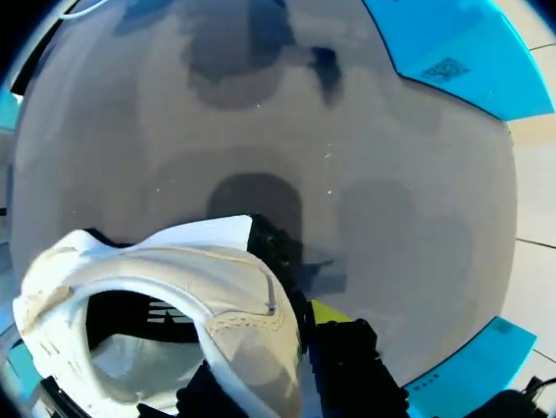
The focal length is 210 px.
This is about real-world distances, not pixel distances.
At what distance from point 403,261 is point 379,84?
0.553ft

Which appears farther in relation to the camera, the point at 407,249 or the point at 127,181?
the point at 407,249

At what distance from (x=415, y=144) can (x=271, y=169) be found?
0.138 m

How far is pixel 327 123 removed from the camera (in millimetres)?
149

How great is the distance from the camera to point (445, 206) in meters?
0.165

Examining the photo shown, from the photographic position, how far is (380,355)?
0.166 metres

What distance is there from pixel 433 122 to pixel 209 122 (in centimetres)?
21.7

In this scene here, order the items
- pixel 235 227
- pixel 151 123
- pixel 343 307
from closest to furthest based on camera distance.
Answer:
1. pixel 235 227
2. pixel 151 123
3. pixel 343 307

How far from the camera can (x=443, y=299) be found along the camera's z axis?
0.172 m

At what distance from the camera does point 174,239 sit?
10.8cm

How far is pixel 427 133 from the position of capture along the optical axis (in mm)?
159

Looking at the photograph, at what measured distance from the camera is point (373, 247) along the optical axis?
15.7cm

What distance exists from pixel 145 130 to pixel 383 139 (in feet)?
0.654

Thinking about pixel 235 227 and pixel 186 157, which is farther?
pixel 186 157

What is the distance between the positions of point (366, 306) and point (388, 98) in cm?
19.5

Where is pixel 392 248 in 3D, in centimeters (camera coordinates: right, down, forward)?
(10.1, 3.4, 16.0)

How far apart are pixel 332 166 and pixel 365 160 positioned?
0.096 feet

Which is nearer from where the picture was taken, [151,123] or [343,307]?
[151,123]

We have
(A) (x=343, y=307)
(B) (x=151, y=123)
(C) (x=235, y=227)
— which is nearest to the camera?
(C) (x=235, y=227)

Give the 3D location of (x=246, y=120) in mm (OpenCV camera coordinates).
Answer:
(-24, -66, 143)

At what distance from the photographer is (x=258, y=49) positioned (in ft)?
0.461

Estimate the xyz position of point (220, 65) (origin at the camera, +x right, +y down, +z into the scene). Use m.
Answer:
(-0.051, -0.121, 0.139)

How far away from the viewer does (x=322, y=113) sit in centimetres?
14.8
